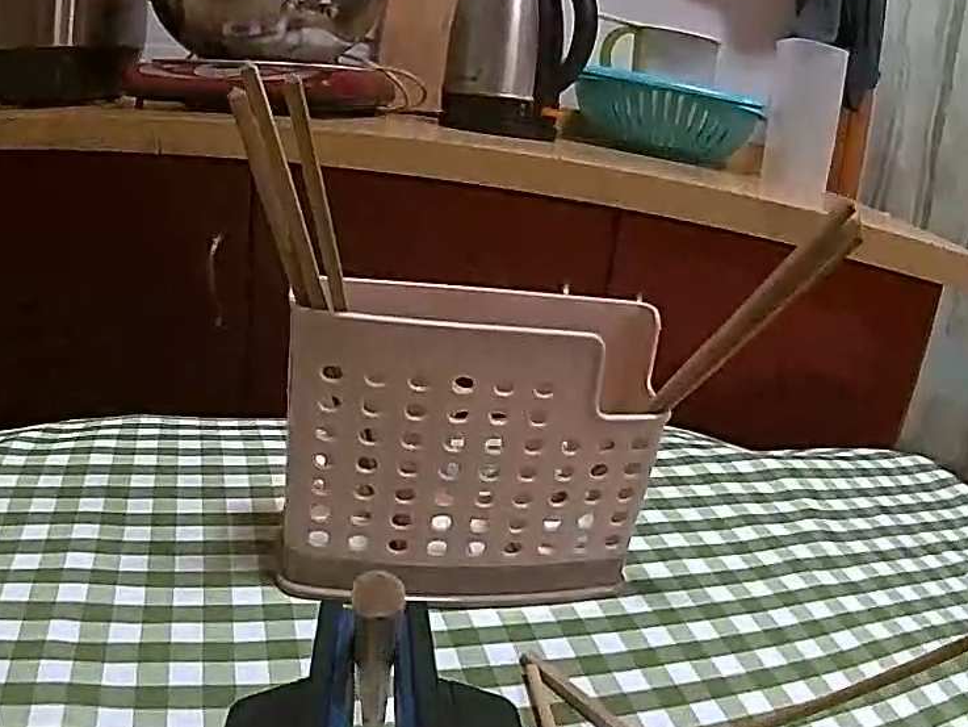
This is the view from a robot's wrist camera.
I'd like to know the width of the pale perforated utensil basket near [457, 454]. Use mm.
Somewhere near 178mm.
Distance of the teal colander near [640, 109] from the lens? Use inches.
It's 37.6in away.
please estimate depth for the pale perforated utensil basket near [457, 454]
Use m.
Estimated at 0.365m.
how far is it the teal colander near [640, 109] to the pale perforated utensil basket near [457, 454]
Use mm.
Around 789mm, point to point.
